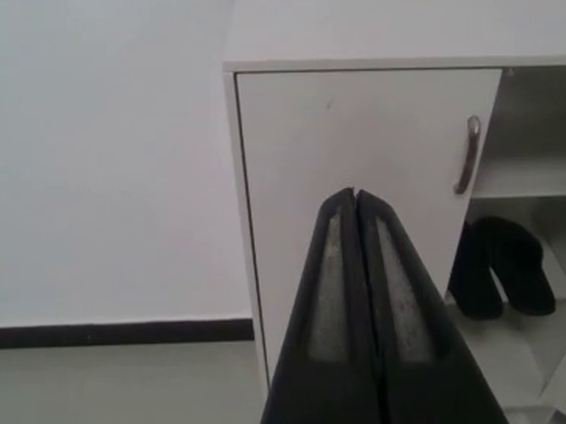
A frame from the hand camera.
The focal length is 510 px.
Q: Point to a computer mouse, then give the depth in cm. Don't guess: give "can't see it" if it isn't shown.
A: can't see it
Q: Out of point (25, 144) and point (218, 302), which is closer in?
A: Point (25, 144)
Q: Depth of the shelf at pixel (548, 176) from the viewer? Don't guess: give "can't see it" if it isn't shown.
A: About 66.6 centimeters
